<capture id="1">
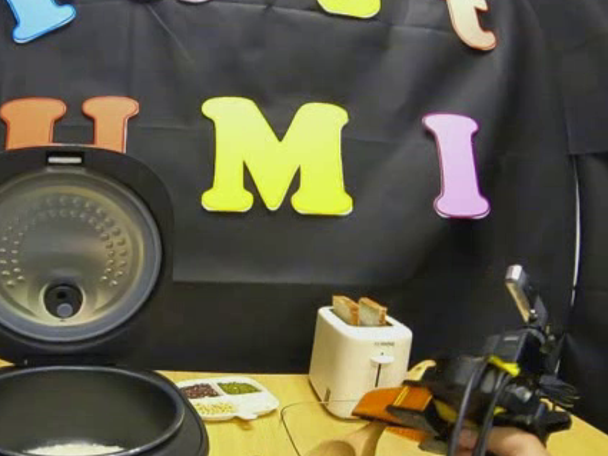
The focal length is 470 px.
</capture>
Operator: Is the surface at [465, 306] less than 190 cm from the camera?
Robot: Yes.
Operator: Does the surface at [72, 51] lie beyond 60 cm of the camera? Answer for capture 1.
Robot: Yes.
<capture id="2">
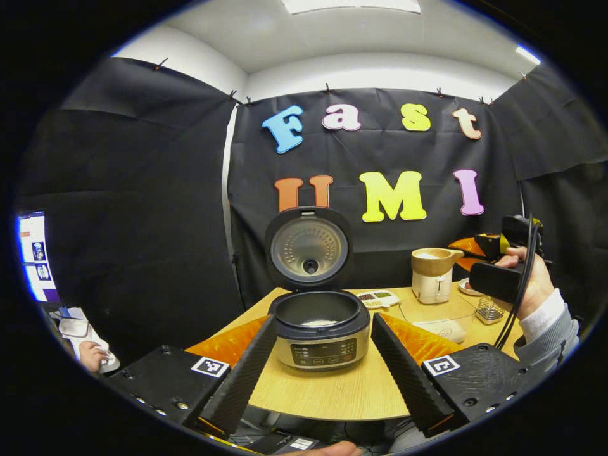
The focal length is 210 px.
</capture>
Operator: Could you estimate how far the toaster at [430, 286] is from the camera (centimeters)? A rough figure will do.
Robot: About 57 cm.
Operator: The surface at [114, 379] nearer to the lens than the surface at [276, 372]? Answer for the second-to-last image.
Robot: Yes.
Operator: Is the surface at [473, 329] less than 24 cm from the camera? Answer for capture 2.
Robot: No.
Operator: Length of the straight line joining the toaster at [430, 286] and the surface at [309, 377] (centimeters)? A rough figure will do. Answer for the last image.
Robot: About 52 cm.
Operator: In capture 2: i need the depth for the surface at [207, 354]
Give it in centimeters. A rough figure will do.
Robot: About 8 cm.
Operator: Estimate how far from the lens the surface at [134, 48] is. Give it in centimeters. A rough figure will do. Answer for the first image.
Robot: About 89 cm.
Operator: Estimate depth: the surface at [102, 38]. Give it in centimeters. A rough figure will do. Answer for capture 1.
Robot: About 87 cm.
